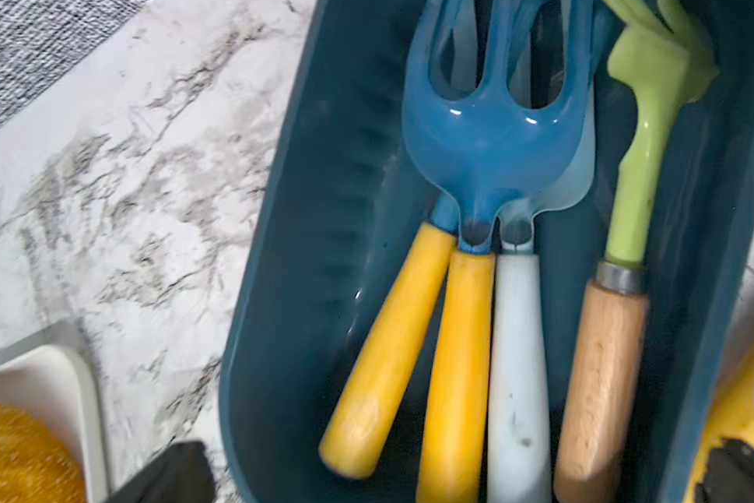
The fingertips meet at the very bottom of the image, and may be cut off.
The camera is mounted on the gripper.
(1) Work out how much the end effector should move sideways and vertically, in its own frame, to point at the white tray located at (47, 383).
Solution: Left 26.8 cm, then down 17.6 cm
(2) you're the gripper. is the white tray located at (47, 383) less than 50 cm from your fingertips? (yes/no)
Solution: Yes
